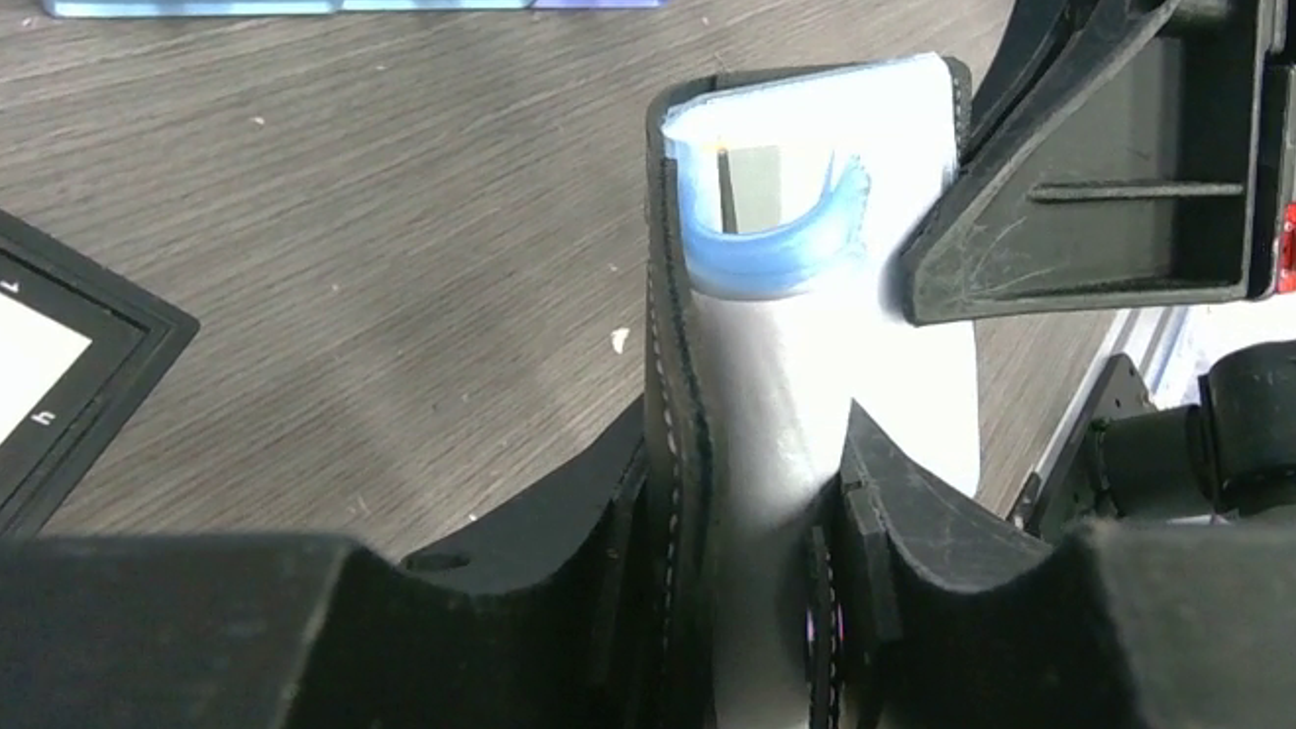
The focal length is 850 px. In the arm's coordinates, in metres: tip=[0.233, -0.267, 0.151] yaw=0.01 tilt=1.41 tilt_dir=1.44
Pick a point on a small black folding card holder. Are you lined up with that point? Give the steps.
Small black folding card holder: pixel (59, 342)
Going straight down, the gripper lands at: (431, 530)
Error right in the picture ~ -0.095 m
Error up in the picture ~ 0.021 m
Picture right, in the arm's axes = (cos(yaw), sin(yaw)) = (cos(0.01), sin(0.01)) = (1.000, 0.010)
Picture up, in the arm's axes = (-sin(yaw), cos(yaw)) = (-0.010, 1.000)
Move = error right * picture right + error up * picture up = -0.095 * (1.000, 0.010) + 0.021 * (-0.010, 1.000) = (-0.095, 0.020) m
Target = tip + move = (0.233, -0.267) + (-0.095, 0.020) = (0.138, -0.247) m
Length of the move = sqrt((-0.095)**2 + 0.020**2) = 0.097 m
Lined up (within 0.02 m)? 0.097 >= 0.02, so no
